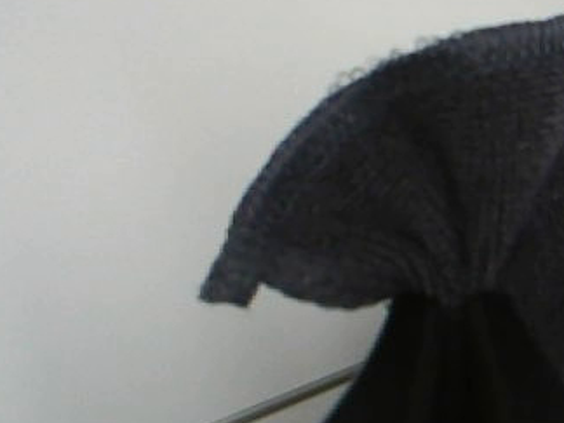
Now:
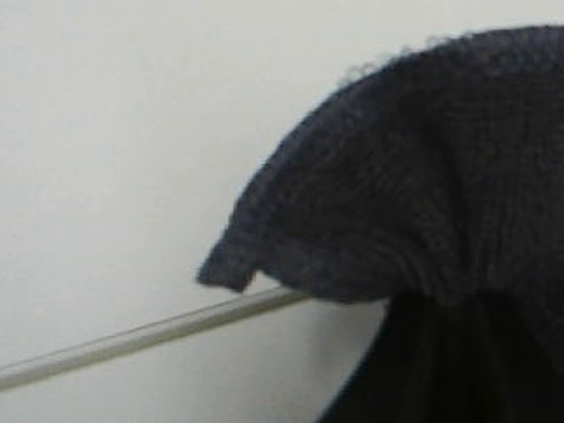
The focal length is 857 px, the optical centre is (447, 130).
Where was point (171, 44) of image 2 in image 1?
[108, 213]
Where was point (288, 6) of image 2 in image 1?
[201, 172]
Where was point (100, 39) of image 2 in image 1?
[49, 213]
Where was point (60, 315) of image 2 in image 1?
out of view
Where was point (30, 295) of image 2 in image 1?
out of view
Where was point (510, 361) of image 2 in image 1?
on the gripper
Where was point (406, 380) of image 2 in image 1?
on the gripper
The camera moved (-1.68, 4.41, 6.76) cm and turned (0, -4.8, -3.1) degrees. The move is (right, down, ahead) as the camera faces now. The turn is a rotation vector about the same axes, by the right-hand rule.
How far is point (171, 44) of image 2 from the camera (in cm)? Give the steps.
Same point in image 1: (108, 213)
Lens distortion: small
Corrected for the turn = (108, 213) rotated by (0, 4.8, 3.1) degrees = (185, 195)
Parallax in y = 195 - 44 = 151 px
Pixels from centre = 195 - 130 = 65 px
Depth = (focal length × move down - pixels from centre × move ahead) / parallax = (857 × 4.41 - 65 × 6.76) / 151 = (3779.37 - 439.4) / 151 = 3339.97 / 151 = 22.1 cm
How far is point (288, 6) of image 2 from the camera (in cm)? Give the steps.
Same point in image 1: (201, 172)
Lens distortion: small
Corrected for the turn = (201, 172) rotated by (0, 4.8, 3.1) degrees = (275, 160)
Parallax in y = 160 - 6 = 154 px
Pixels from centre = 160 - 130 = 30 px
Depth = (focal length × move down - pixels from centre × move ahead) / parallax = (857 × 4.41 - 30 × 6.76) / 154 = (3779.37 - 202.8) / 154 = 3576.57 / 154 = 23.2 cm
